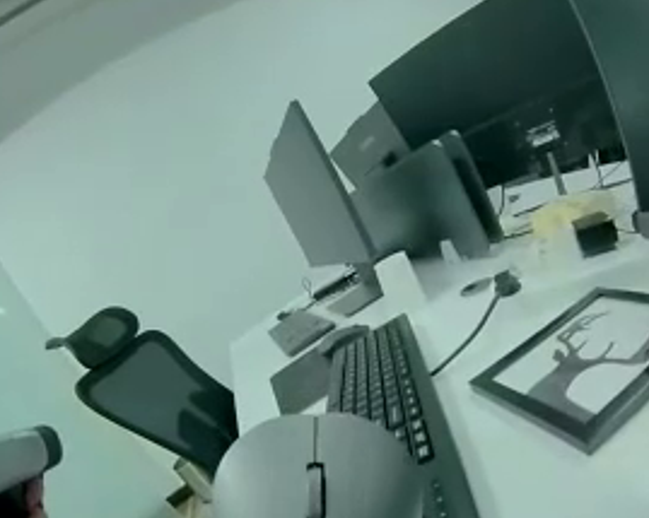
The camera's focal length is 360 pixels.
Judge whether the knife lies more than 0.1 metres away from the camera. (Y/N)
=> There isn't a knife in this view.
